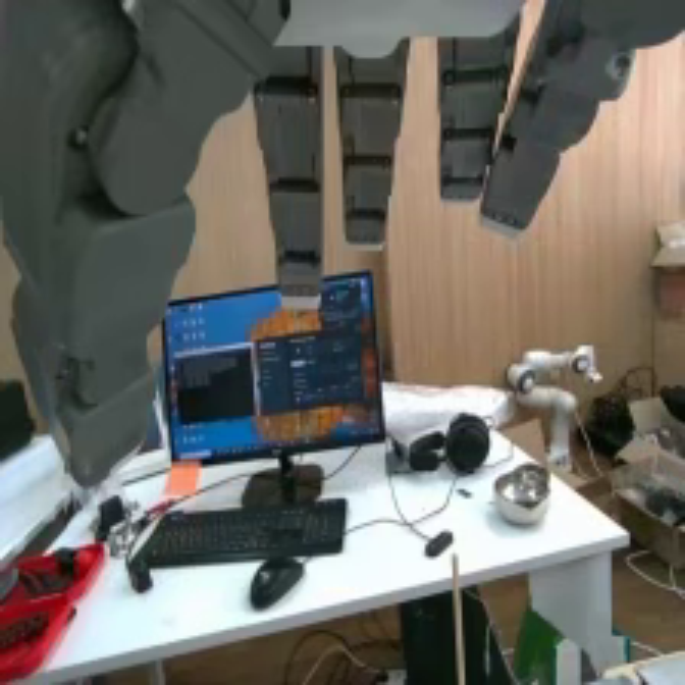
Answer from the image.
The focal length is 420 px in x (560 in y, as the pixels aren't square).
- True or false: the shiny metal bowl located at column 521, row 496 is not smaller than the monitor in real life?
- false
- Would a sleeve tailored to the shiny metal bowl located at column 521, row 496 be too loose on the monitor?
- no
